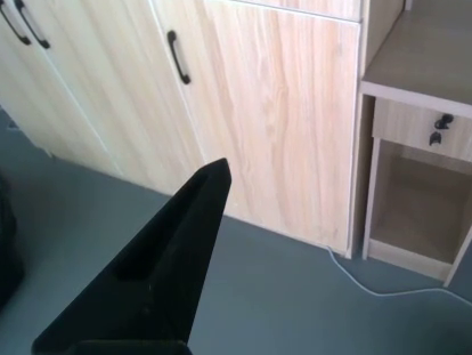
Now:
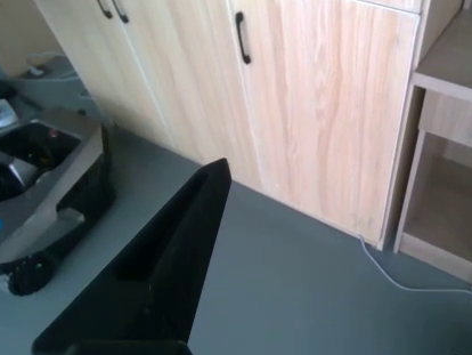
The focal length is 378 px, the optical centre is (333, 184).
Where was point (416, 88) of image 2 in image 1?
[365, 97]
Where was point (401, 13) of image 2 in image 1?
[341, 22]
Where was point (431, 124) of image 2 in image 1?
[385, 132]
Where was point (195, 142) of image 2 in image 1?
[143, 167]
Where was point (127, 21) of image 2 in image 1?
[47, 46]
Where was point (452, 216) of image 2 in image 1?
[416, 216]
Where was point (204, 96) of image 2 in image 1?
[145, 120]
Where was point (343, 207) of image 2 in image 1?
[306, 220]
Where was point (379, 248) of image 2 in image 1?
[347, 256]
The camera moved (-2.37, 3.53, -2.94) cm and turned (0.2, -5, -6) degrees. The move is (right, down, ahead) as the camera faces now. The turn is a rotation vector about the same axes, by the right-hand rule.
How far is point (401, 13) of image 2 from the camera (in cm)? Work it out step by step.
Same point in image 1: (341, 22)
Lens distortion: small
Without the rotation = (341, 22) rotated by (-0.2, 5, 6) degrees = (391, 26)
Parallax in y = 26 - 13 = 13 px
Pixels from centre = 26 - 184 = -158 px
Depth = (focal length × move down - pixels from centre × move ahead) / parallax = (378 × 3.53 - (-158) × (-2.94)) / 13 = (1334.34 - 464.52) / 13 = 869.82 / 13 = 66.9 cm
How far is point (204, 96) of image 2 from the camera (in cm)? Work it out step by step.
Same point in image 1: (145, 120)
Lens distortion: small
Without the rotation = (145, 120) rotated by (-0.2, 5, 6) degrees = (192, 107)
Parallax in x = 192 - 204 = -12 px
Pixels from centre = 192 - 333 = -141 px
Depth = (focal length × move right - pixels from centre × move ahead) / parallax = (378 × (-2.37) - (-141) × (-2.94)) / (-12) = (-895.86 - 414.54) / (-12) = -1310.4 / (-12) = 109.2 cm
